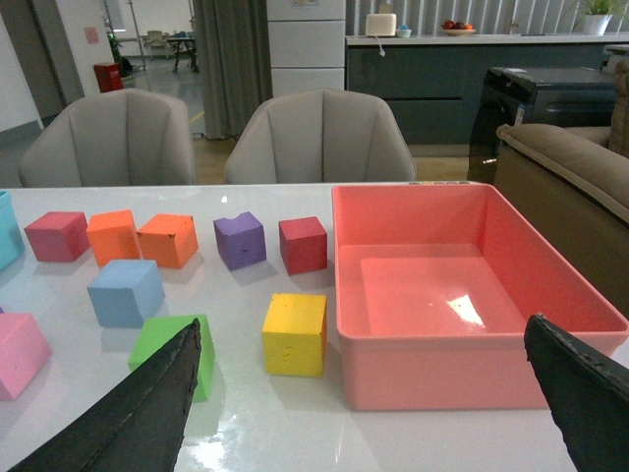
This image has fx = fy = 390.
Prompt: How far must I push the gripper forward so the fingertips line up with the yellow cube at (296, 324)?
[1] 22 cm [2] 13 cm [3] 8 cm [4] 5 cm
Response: 1

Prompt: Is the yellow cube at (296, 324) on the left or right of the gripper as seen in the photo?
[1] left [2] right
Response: 1

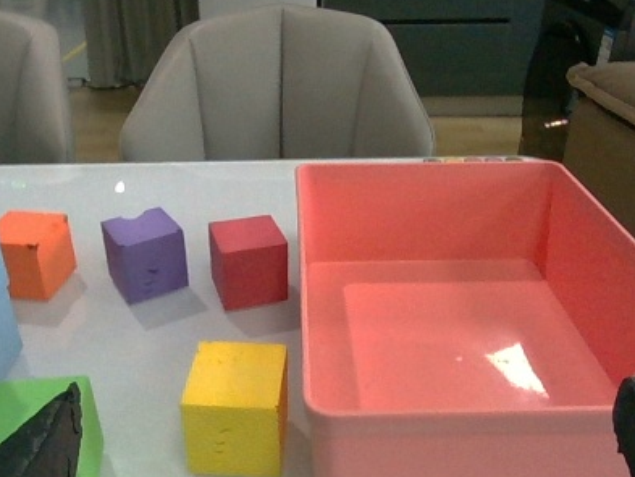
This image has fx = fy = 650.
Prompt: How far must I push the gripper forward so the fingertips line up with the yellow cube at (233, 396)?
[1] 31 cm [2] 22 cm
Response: 2

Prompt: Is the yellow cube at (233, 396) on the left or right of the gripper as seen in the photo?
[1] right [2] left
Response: 2

